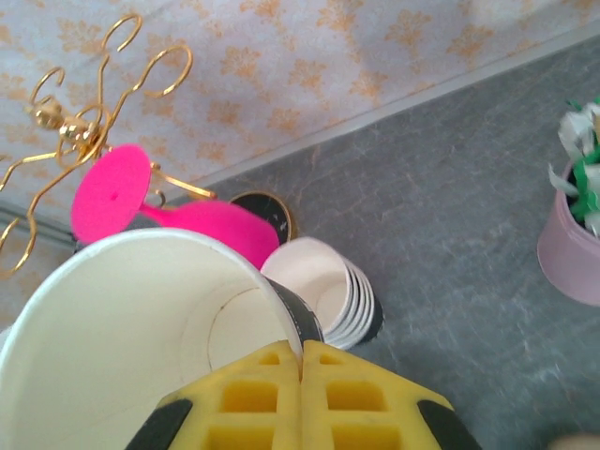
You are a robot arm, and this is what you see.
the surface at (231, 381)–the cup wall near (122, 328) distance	0.071 meters.
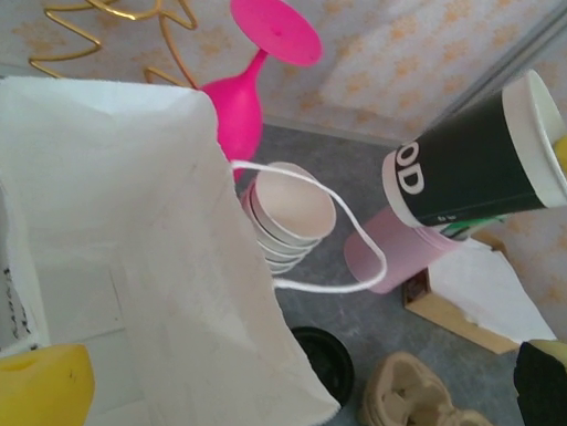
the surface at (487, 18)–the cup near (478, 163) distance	0.607 meters.
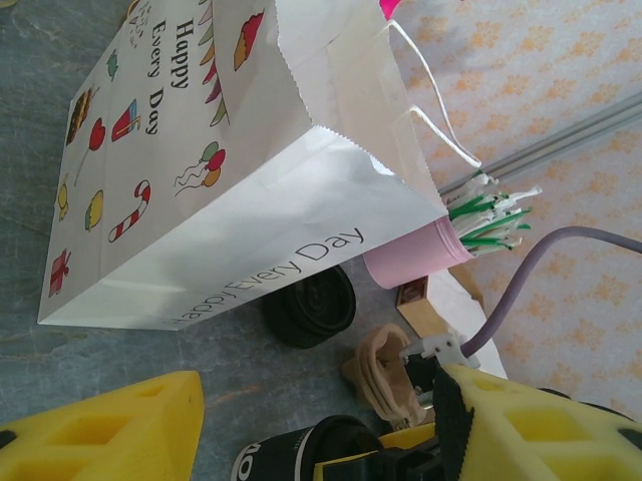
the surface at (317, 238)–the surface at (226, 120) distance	0.079 meters.
